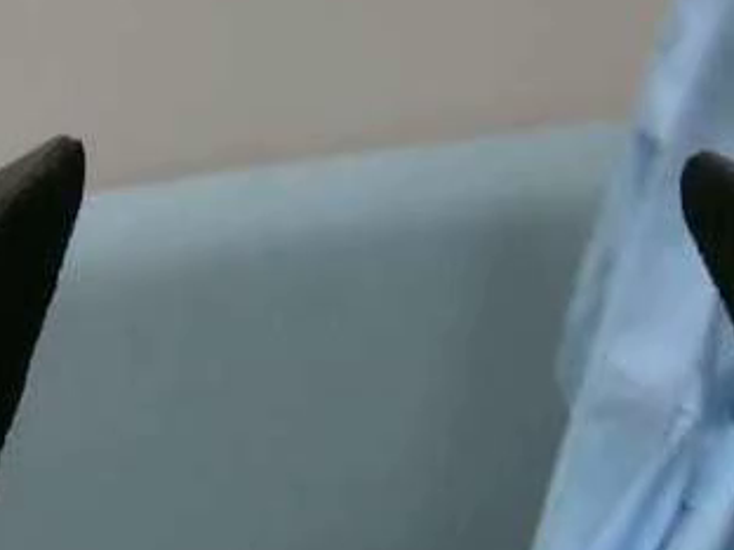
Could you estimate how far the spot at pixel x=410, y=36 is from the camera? 78.6 cm
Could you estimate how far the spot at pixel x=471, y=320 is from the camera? 72.9 cm
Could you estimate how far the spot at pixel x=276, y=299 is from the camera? 66.9 cm
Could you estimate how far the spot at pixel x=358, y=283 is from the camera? 69.0 cm
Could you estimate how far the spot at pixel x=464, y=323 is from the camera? 72.8 cm
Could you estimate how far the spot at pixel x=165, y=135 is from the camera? 73.9 cm
